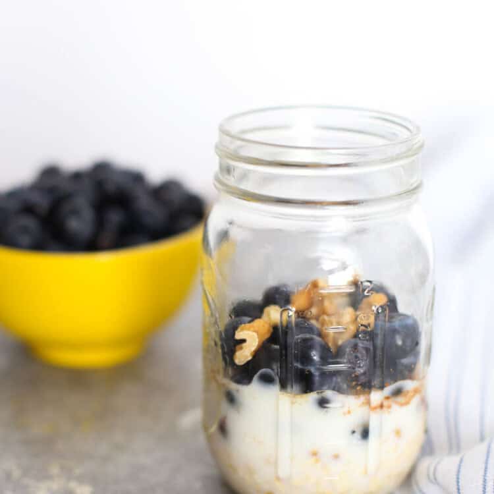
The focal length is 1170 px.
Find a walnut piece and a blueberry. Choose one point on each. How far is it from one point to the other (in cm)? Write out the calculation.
Walnut piece: pixel (251, 339), depth ≈ 36.1 cm
Blueberry: pixel (74, 221), depth ≈ 45.4 cm
Gap across the image ≈ 7.8 cm
Depth gap = 45.4 - 36.1 = 9.3 cm
Total distance = √(gap across the image² + depth gap²) = √(7.8² + 9.3²) = 12.1 cm
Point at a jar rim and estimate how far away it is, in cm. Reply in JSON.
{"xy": [321, 122], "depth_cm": 40.6}
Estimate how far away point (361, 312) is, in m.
0.360
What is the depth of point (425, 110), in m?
0.495
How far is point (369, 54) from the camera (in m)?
0.500
